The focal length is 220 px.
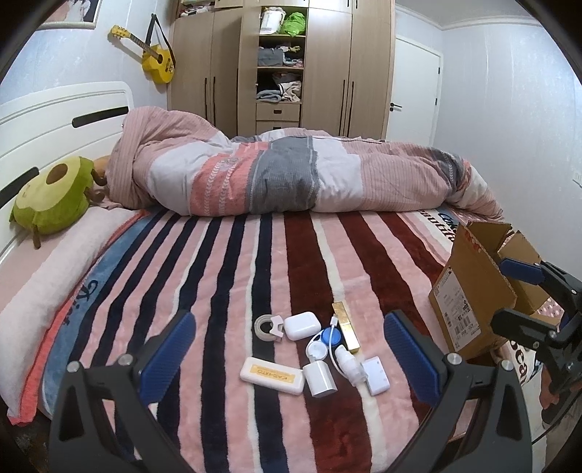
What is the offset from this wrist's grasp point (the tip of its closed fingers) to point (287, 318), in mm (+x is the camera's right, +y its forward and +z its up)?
(-5, 202, -76)

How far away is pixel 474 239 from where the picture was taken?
22.8cm

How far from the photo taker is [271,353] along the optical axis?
11.62 inches

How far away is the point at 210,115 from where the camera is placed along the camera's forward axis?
1.736m

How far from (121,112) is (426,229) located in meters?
1.671

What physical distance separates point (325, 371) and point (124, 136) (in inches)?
31.83

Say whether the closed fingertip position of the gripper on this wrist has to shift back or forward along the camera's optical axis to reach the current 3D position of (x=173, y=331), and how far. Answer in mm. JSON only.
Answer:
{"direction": "back", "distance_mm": 44}

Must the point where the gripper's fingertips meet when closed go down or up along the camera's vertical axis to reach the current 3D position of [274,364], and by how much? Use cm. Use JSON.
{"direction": "down", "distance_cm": 12.2}

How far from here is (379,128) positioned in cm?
189.0

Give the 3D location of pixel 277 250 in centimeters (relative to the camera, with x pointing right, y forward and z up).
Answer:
(-2.8, 48.9, -0.9)

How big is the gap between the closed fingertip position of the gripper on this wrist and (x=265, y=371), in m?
0.185

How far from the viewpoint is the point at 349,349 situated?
29.1 centimetres

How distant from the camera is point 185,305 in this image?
13.87 inches

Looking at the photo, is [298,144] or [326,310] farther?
[298,144]

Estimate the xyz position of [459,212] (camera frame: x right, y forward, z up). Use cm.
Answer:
(70.5, 73.2, 14.2)

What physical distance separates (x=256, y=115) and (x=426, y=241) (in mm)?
1880

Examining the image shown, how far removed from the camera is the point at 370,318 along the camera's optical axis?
0.344 meters

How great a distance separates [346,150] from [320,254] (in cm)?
60.1

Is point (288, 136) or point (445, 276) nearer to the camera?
point (445, 276)

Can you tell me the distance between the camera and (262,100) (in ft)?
5.652

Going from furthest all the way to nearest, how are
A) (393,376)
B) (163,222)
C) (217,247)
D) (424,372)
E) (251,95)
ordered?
(251,95), (163,222), (217,247), (393,376), (424,372)

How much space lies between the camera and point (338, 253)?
0.482 metres

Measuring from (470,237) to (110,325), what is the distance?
596 millimetres

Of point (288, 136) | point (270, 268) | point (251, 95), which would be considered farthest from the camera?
point (251, 95)

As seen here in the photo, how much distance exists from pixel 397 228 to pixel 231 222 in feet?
1.527

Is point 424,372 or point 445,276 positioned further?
point 445,276

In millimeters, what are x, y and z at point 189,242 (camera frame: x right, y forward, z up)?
(-247, 510, 9)
